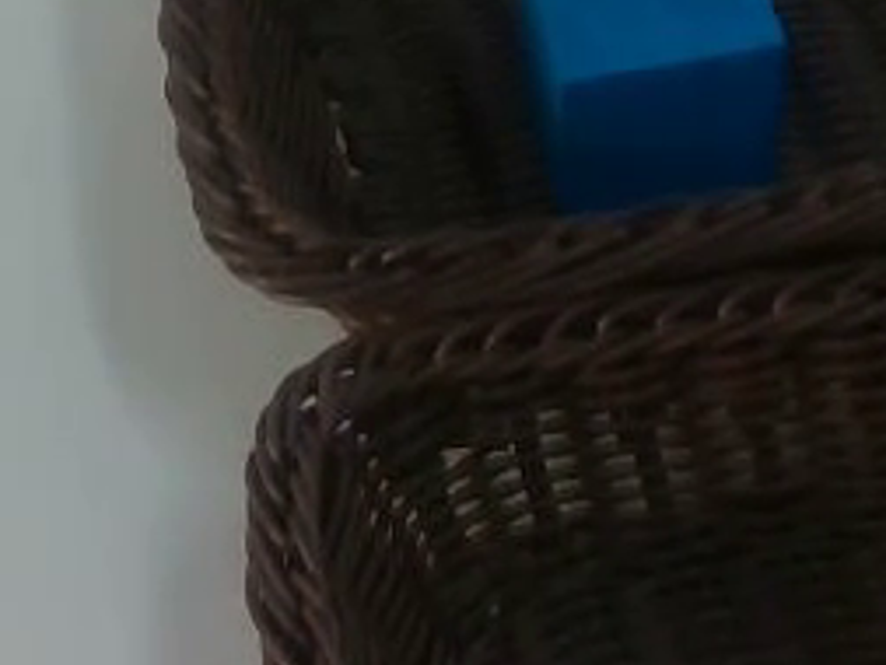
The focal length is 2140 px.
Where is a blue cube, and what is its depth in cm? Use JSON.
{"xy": [656, 36], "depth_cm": 46.0}
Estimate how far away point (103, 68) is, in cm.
55.9
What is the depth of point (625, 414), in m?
0.43
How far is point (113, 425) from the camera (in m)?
0.48
